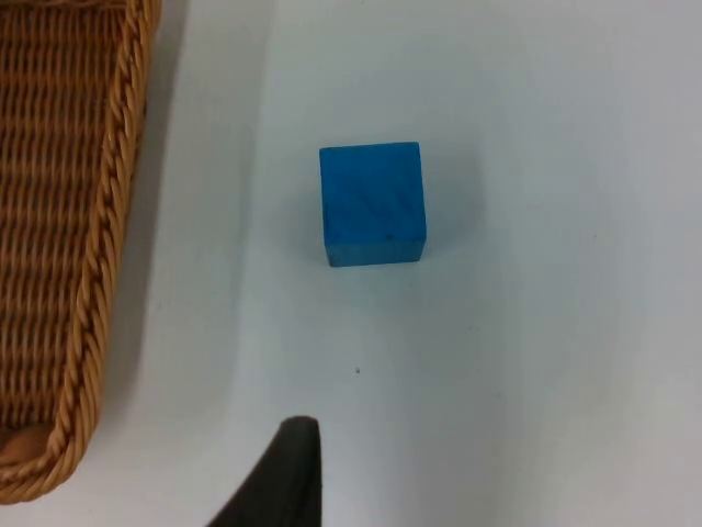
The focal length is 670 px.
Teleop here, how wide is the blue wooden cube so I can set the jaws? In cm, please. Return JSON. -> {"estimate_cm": 4.8}
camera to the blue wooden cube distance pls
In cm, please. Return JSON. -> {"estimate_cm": 32.0}
